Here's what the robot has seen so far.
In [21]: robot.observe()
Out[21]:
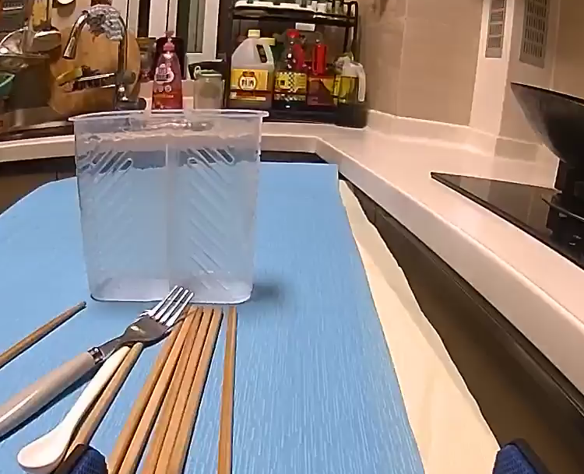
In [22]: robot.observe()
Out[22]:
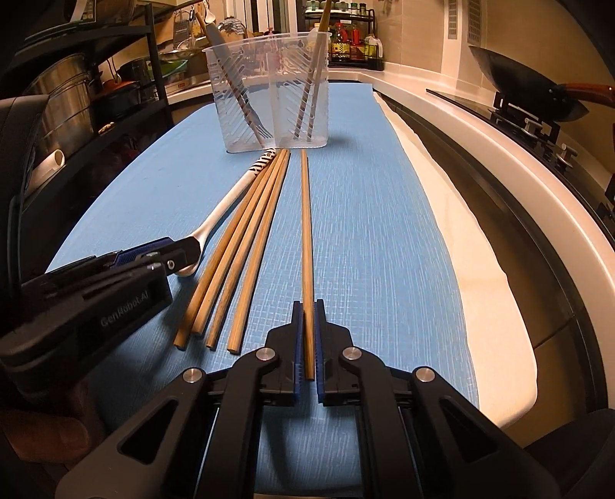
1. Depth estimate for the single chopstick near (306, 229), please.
The camera is 173 millimeters from the single chopstick near (306, 229).
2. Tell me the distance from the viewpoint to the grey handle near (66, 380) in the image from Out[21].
260 millimeters.
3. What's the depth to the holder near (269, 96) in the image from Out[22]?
About 238 millimeters.
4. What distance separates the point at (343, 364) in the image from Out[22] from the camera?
75 millimeters.
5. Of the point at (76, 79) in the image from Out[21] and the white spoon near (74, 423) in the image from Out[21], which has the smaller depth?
Pretty sure it's the white spoon near (74, 423) in the image from Out[21].
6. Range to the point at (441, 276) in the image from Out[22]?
The camera is 141 millimeters from the point at (441, 276) in the image from Out[22].
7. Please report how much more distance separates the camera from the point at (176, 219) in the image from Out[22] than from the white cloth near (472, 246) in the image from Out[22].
Looks like 40 millimeters.
